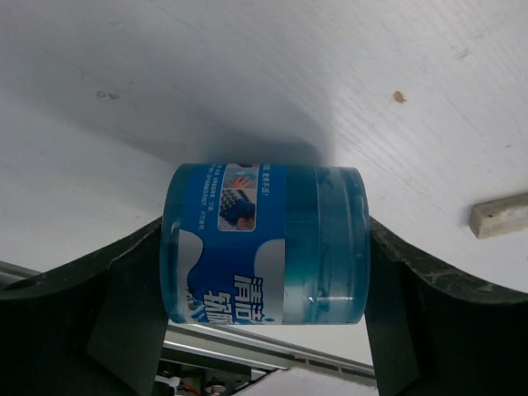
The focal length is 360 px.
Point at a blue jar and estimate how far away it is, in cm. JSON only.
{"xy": [266, 240], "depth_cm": 11.5}
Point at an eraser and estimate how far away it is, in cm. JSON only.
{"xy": [521, 211], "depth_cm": 19.9}
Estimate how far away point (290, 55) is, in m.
0.14
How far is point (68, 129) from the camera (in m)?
0.15
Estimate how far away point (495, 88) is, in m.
0.15
